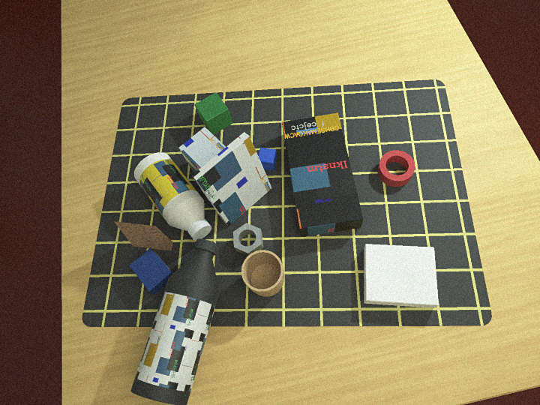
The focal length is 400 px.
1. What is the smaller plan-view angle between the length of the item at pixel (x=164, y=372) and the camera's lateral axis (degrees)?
76°.
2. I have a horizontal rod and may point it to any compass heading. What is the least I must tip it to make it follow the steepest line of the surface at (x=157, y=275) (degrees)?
0°.
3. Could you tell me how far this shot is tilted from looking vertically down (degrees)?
24°.
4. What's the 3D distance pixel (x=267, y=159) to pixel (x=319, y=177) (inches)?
3.4 inches.
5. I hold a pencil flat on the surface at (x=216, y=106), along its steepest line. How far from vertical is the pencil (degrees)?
90°.
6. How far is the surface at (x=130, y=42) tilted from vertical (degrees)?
90°.
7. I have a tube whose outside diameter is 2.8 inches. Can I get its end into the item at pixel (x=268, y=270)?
Nope.
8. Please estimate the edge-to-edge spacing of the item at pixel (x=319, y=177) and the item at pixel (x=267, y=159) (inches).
0.6 inches.
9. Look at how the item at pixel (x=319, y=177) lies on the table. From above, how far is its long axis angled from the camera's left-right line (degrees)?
83°.
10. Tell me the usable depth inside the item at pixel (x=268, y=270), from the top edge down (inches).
1.9 inches.
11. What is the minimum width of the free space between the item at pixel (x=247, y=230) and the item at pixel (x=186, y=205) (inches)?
1.2 inches.
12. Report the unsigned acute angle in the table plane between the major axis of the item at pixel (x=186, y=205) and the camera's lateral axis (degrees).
52°.
